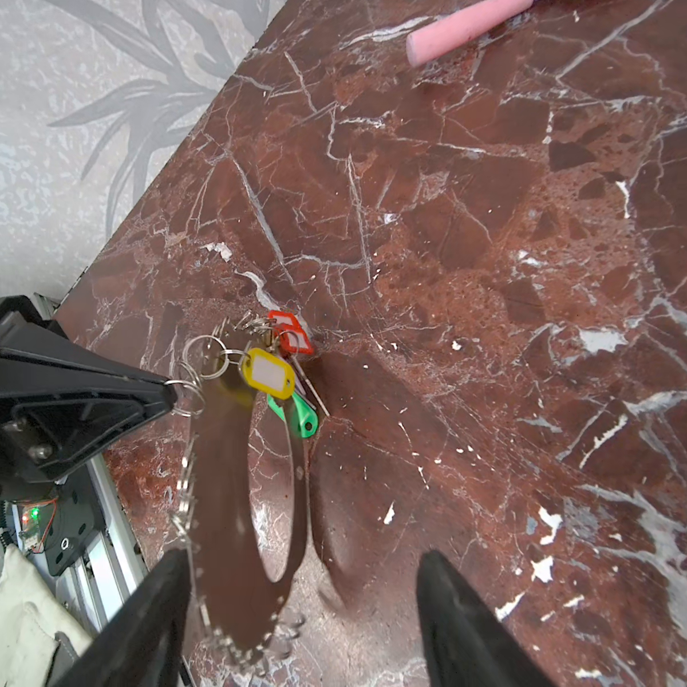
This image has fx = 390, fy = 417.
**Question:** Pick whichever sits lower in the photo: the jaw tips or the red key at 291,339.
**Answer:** The jaw tips.

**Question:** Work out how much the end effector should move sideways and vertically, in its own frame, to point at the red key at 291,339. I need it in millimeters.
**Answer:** Left 1 mm, down 35 mm.

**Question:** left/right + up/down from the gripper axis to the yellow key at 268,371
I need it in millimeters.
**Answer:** Left 15 mm, down 32 mm.

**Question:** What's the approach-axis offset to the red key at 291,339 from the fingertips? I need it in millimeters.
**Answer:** 191 mm.

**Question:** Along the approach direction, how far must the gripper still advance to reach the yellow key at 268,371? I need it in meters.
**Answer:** 0.144 m.

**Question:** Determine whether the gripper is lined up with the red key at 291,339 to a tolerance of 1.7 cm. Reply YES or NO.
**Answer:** NO.

